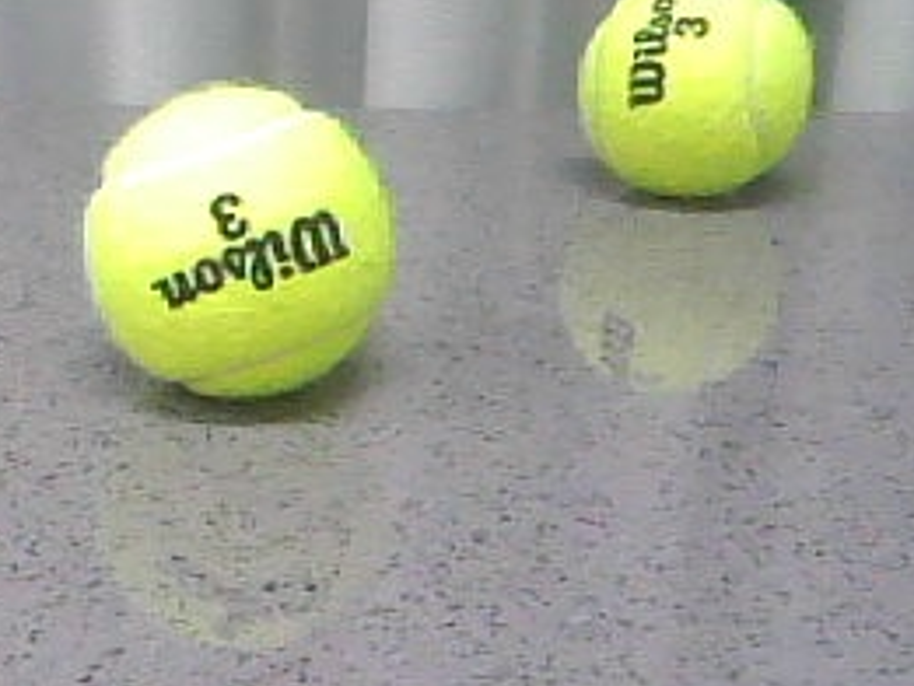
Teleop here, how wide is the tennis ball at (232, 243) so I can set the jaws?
approximately 6.6 centimetres
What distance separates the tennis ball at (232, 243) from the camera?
approximately 35.2 centimetres
